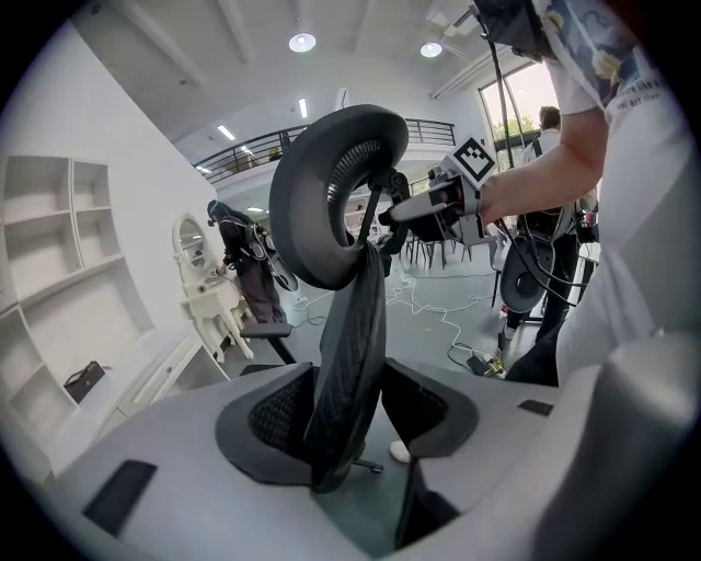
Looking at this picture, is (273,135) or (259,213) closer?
(273,135)

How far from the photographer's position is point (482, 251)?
110.72 inches

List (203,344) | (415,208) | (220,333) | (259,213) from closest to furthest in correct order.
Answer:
1. (415,208)
2. (203,344)
3. (220,333)
4. (259,213)

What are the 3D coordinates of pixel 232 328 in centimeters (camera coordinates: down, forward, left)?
(47.1, 134.4, 110.0)

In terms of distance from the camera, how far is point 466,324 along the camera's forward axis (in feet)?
4.221

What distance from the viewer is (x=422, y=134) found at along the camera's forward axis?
12.678ft

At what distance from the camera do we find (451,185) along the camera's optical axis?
195 millimetres

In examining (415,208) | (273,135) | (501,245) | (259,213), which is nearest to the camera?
(415,208)

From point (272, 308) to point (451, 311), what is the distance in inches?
73.85

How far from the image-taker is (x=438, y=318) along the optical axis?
147.0 cm

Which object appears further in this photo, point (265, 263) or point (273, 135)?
point (273, 135)

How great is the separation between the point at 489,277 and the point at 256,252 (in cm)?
284.7

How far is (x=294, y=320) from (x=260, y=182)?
3636 mm

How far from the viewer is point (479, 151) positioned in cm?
16.0

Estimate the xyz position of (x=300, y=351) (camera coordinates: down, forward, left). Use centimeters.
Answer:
(70.9, 150.0, 47.0)

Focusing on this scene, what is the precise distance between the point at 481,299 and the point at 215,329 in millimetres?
3006

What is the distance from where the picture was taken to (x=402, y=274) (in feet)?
8.555

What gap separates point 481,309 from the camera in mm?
1405

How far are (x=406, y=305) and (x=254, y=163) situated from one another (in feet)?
16.619

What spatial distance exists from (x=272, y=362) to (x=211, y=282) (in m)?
1.015

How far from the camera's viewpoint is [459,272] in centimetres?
224.2

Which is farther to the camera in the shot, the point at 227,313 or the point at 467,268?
the point at 467,268

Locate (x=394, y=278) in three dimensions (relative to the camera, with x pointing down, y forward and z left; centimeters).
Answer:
(0.3, 250.2, -71.3)
